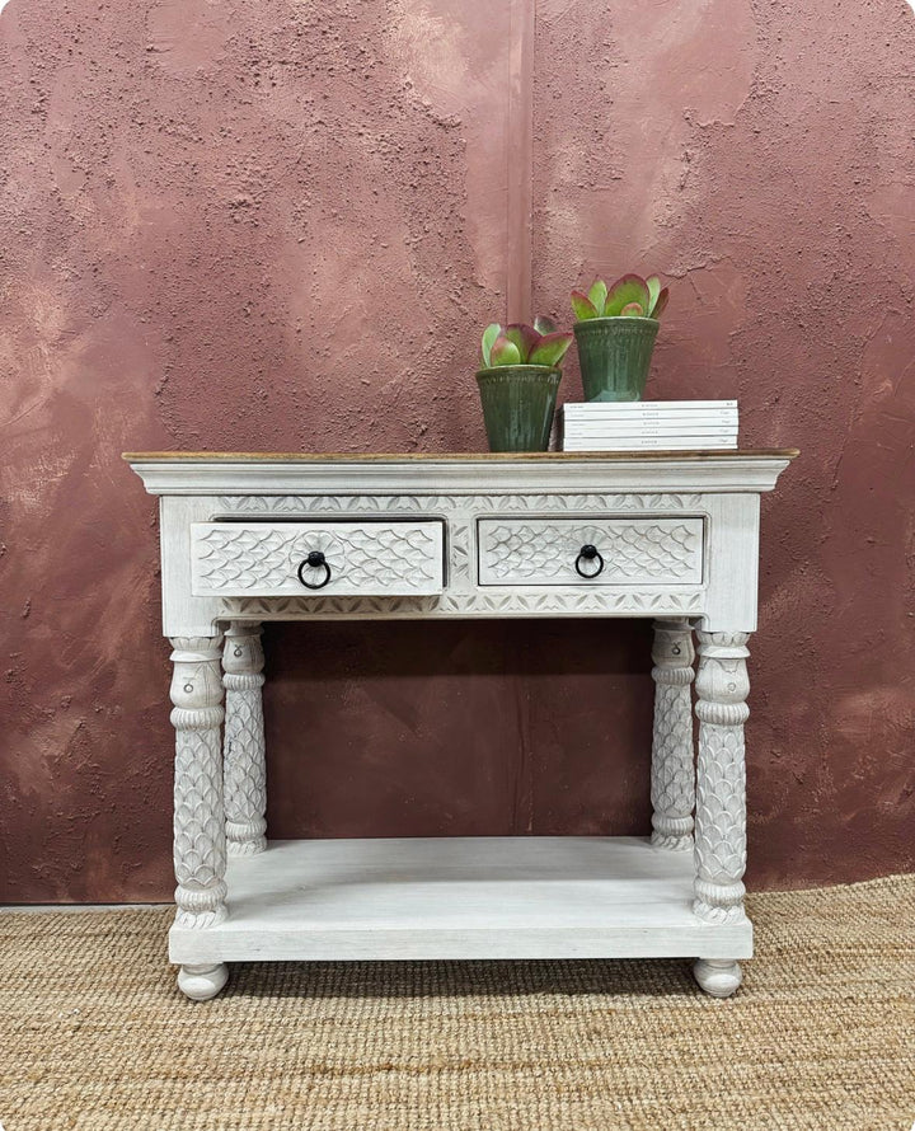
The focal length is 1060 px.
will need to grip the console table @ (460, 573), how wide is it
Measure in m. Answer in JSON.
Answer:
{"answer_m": 0.83}
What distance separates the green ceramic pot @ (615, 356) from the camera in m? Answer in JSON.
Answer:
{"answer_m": 1.62}
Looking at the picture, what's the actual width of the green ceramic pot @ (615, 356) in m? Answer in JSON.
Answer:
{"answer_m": 0.13}
